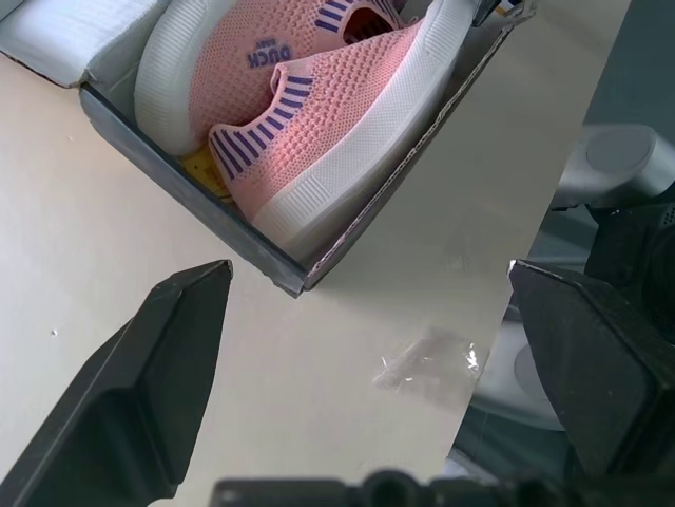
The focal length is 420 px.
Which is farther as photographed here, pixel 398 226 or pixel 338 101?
pixel 398 226

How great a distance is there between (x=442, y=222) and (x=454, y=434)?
0.414 ft

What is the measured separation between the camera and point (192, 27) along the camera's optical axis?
0.174 metres

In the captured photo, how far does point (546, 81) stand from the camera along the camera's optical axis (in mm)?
291

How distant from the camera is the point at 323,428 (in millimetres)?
231

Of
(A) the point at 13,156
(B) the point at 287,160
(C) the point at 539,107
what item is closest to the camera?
(B) the point at 287,160

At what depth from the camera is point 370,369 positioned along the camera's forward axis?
0.787 feet

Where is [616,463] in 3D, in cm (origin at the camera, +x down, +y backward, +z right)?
(3.4, -6.7, 4.5)

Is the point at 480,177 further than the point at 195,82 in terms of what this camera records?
Yes

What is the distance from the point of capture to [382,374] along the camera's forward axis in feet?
0.787

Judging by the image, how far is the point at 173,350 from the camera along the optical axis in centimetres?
6.9

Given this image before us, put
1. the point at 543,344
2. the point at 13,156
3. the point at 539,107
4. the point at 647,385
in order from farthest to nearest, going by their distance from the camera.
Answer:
1. the point at 539,107
2. the point at 13,156
3. the point at 543,344
4. the point at 647,385

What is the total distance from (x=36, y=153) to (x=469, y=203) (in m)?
0.258

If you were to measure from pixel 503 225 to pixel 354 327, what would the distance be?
0.383 feet

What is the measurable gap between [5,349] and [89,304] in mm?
46

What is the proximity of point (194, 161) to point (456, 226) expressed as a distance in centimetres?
15.9

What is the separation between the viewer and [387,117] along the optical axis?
172 millimetres

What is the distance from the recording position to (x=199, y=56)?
0.591ft

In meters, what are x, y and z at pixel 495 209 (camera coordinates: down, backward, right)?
(-0.029, -0.268, 0.101)

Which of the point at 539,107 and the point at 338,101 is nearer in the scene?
the point at 338,101

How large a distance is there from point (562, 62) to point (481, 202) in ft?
0.420

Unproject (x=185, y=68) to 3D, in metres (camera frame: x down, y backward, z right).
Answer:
(-0.081, -0.178, -0.066)

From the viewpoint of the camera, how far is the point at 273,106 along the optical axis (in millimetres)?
179
